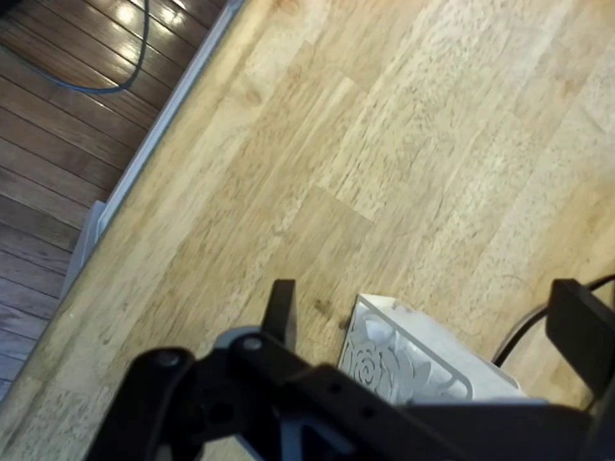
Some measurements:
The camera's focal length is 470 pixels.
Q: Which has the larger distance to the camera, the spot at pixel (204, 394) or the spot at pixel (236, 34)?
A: spot at pixel (236, 34)
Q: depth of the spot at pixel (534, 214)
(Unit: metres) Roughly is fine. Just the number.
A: 0.45
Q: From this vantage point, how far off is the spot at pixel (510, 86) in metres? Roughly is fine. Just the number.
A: 0.41
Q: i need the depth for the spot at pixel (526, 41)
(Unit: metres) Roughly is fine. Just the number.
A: 0.40
